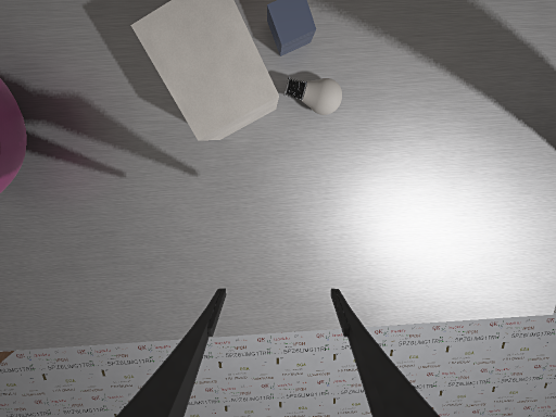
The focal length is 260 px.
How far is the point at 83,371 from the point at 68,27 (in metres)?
1.760

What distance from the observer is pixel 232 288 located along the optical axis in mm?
297

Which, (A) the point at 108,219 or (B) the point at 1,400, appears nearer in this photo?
(A) the point at 108,219

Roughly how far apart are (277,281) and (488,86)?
29.3 cm

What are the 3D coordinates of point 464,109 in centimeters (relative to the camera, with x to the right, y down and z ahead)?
(18.4, -9.8, 25.4)

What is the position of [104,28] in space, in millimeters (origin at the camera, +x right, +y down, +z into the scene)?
(-153, -158, 226)

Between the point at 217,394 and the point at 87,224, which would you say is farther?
the point at 217,394

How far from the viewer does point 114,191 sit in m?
0.264

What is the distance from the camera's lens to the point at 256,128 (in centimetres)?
25.2

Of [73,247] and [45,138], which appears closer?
[45,138]

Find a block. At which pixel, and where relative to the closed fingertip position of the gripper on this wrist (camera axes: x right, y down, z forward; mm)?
[209,65], offset (-44, -141, 10)

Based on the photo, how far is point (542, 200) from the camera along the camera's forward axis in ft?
0.925

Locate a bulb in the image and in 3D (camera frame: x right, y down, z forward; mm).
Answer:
(316, 93), at (33, -98, 220)

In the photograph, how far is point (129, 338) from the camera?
0.310 meters

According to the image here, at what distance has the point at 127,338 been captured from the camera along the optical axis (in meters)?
0.310

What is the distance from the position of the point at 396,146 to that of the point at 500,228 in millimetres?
158

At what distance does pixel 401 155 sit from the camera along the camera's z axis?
0.264 meters

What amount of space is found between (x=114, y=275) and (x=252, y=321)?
16.6 centimetres

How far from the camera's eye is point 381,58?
24.0cm
